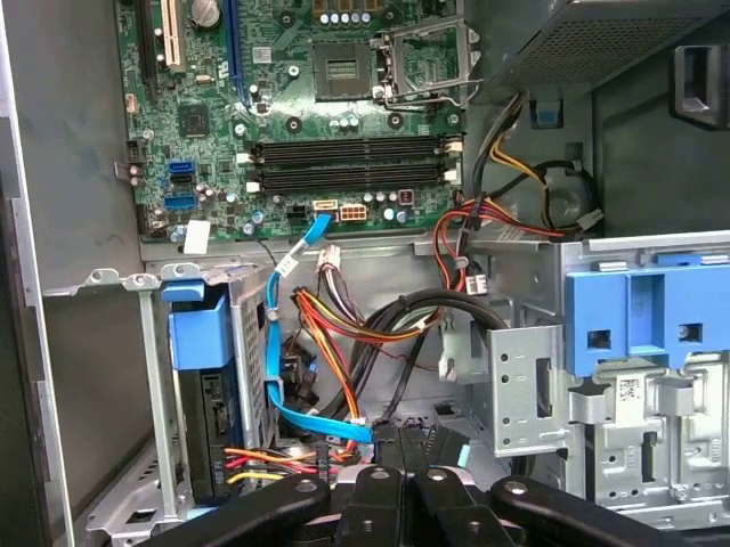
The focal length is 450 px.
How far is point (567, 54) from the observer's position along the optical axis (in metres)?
0.260

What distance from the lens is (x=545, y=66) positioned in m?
0.279

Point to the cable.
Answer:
(275, 343)

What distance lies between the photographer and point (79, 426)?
246mm

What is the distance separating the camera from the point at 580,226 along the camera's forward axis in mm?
353

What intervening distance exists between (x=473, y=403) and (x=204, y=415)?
0.743ft

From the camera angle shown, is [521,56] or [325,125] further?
[325,125]

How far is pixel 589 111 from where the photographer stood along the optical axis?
359 millimetres

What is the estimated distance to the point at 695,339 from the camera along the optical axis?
20.6cm

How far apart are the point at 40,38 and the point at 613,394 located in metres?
0.349

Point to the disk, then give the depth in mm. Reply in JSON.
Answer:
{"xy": [211, 414], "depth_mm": 213}

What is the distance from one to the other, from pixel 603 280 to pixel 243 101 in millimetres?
272

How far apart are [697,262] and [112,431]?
335 mm

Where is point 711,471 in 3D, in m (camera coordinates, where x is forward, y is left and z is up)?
(0.220, -0.171, -0.095)

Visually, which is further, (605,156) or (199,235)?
(605,156)

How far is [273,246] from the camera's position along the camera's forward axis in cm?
35.2

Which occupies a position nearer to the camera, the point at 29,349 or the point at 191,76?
the point at 29,349

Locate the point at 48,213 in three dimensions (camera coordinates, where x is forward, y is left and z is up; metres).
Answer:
(0.238, 0.169, 0.035)

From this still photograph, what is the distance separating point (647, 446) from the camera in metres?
0.217
